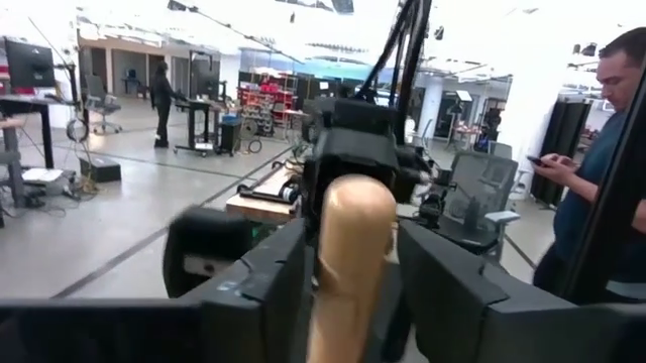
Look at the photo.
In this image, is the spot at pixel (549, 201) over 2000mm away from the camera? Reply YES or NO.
YES.
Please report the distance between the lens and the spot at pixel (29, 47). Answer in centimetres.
The depth is 315.9cm.
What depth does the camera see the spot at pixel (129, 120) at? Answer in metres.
About 5.603m from the camera.
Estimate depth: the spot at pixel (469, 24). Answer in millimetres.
Estimated at 4748mm.
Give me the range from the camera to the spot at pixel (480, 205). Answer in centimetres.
241.8cm or so.
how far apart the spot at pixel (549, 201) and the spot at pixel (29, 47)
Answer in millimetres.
Best guess: 6877mm.
